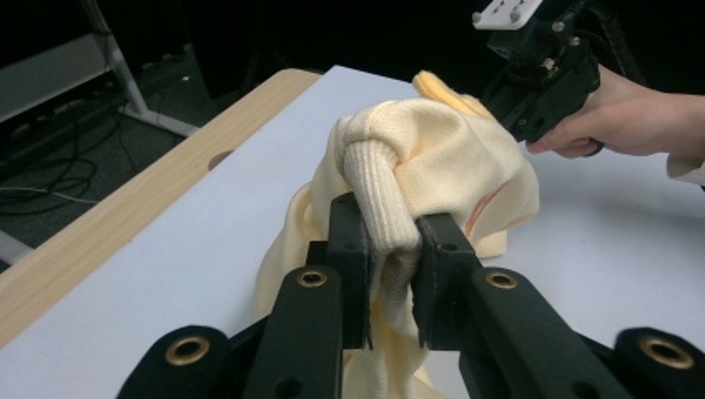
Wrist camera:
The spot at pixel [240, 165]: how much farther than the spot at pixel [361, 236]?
33.0 centimeters.
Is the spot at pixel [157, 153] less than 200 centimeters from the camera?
Yes.
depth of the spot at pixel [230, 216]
36.1 centimeters.
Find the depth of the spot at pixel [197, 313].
28.9 centimeters.
